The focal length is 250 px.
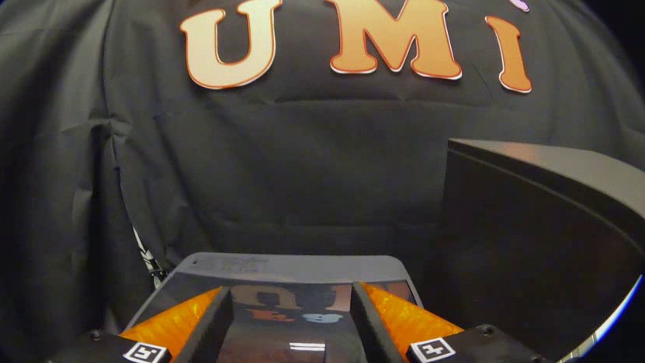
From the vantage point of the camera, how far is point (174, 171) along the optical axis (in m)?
0.771

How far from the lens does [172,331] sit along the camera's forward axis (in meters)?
0.077

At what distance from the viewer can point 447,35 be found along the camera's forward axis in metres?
0.553

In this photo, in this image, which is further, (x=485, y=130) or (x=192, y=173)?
(x=192, y=173)

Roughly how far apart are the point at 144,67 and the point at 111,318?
1071mm

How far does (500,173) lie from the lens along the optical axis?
21.2cm

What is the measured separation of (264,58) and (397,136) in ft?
1.449

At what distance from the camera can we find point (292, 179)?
28.75 inches

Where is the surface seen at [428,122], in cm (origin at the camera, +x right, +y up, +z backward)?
(29.8, 18.7, -65.2)

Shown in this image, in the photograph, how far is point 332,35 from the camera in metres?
0.583

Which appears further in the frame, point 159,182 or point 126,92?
point 159,182

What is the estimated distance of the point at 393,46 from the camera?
0.582 m

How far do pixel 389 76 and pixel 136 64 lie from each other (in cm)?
81.2

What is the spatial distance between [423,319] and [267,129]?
666mm

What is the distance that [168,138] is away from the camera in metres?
0.717

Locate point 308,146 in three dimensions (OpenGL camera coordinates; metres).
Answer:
(-0.037, 0.110, -0.696)

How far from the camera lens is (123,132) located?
62.4 centimetres

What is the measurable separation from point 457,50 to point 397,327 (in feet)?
2.603

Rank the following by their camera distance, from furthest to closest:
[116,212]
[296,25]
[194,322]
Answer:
[116,212] → [296,25] → [194,322]

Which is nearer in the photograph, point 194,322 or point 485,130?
point 194,322

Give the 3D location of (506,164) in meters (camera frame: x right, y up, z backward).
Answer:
(0.180, 0.020, -0.200)

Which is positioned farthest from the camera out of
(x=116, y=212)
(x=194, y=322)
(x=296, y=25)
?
(x=116, y=212)

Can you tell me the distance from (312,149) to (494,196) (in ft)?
1.744
